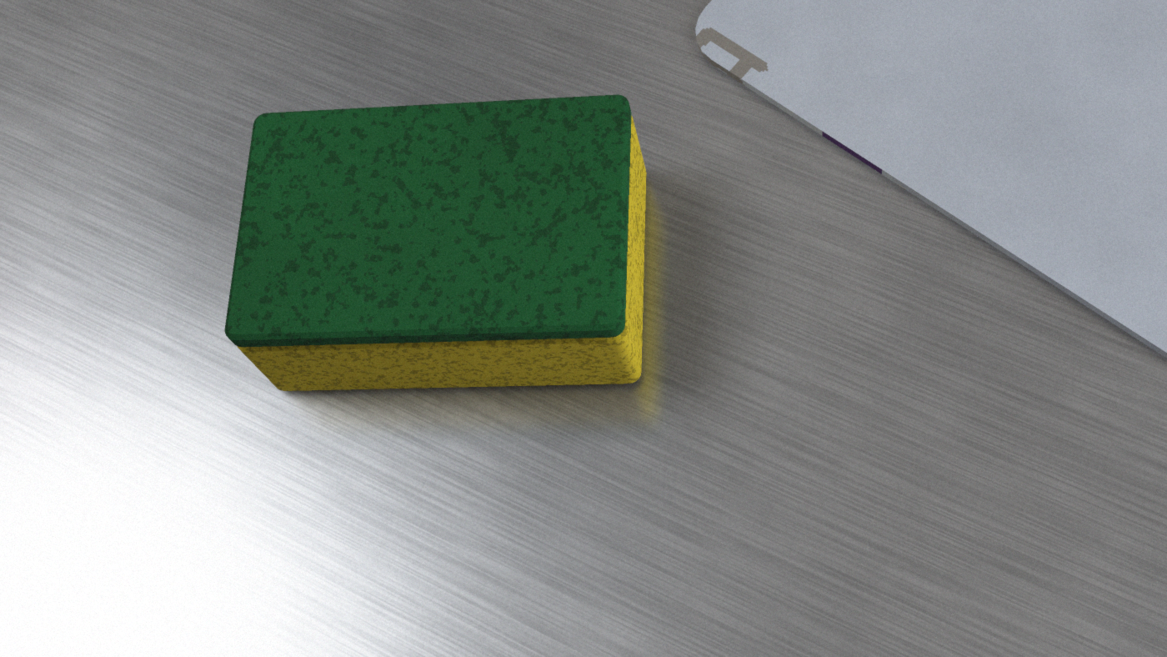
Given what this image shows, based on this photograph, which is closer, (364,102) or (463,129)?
(463,129)

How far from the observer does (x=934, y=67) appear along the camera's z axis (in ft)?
1.22

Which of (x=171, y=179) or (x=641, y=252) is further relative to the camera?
(x=171, y=179)

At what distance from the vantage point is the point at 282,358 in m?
0.35

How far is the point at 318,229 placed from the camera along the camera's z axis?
0.34 metres

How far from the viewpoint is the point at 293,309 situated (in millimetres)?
337

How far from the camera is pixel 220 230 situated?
0.39 metres

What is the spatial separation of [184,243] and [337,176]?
0.06m

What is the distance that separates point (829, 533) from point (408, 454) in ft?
0.33

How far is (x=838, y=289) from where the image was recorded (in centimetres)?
35.6

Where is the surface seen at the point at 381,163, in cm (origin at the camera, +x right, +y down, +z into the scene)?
(-4.6, -3.8, 34.8)

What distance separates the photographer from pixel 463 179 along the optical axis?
343mm

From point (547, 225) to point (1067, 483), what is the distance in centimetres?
12.6

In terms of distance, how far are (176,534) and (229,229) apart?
8.0 cm

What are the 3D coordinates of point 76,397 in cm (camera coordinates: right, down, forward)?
(-12.6, 1.7, 37.8)

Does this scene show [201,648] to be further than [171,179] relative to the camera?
No

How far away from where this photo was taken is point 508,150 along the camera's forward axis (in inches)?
13.56
